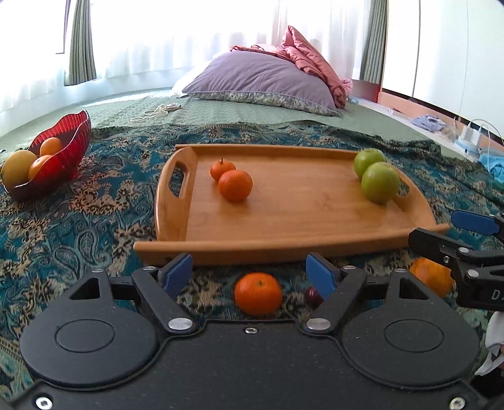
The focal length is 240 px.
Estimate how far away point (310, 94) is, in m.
0.889
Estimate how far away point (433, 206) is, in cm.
31.3
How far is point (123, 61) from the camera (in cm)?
131.0
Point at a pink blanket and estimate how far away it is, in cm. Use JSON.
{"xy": [296, 50], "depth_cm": 103.7}
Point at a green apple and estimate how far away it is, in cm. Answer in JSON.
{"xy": [366, 157], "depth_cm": 33.9}
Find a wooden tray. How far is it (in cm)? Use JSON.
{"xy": [307, 202], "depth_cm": 29.9}
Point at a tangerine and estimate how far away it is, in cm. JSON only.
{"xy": [258, 292], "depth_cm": 16.1}
